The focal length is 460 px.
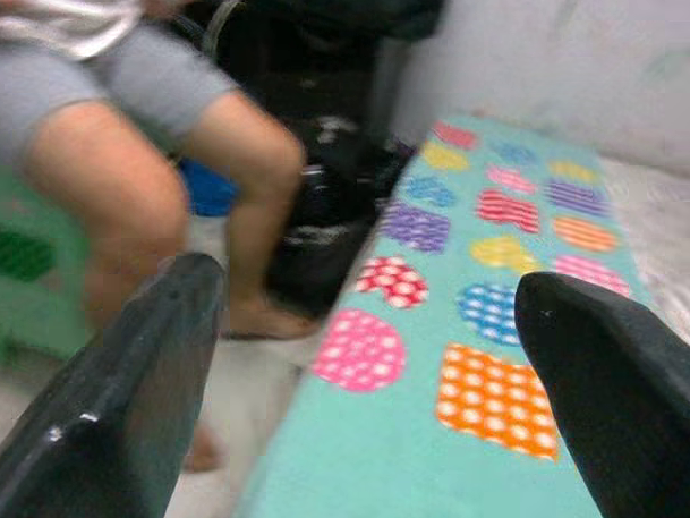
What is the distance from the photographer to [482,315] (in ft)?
2.176

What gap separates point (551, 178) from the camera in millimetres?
1116

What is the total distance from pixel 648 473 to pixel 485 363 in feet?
1.796

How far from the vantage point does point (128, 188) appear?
0.558 m

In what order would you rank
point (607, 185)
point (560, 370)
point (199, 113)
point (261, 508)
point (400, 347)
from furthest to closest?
1. point (607, 185)
2. point (199, 113)
3. point (400, 347)
4. point (261, 508)
5. point (560, 370)

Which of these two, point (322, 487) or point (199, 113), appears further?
point (199, 113)

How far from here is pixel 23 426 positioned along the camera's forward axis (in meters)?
0.056

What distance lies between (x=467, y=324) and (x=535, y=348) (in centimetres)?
56.5

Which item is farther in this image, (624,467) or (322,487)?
(322,487)

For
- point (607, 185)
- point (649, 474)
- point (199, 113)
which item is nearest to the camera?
point (649, 474)

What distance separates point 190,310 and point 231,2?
1.220m

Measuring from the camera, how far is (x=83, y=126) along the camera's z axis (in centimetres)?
55.5

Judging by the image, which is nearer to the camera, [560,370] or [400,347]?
[560,370]

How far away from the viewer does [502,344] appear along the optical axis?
24.42 inches

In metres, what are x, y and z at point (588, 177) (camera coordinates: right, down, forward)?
(0.618, -0.207, 1.169)

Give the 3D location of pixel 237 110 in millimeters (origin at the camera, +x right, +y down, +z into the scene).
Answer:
(-186, -257, 800)

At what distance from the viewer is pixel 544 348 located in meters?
0.093

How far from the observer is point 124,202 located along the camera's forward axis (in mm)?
555

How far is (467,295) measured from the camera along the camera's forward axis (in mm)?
695

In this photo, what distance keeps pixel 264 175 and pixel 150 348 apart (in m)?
0.796

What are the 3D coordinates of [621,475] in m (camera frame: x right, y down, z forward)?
(0.042, 0.033, 0.070)

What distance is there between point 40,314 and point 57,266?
12.8cm

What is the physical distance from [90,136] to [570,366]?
609mm
